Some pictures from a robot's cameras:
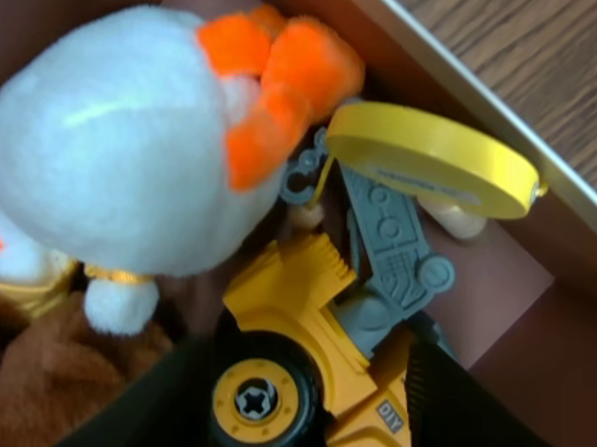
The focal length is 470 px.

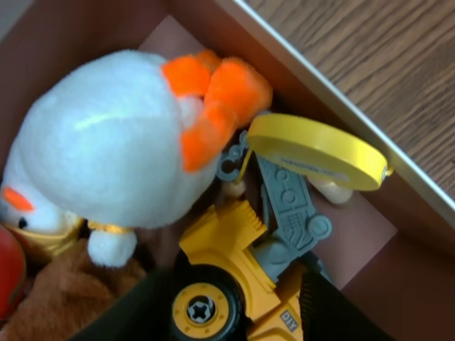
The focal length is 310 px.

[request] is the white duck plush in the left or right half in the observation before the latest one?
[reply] left
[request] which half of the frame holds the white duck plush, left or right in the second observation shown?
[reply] left
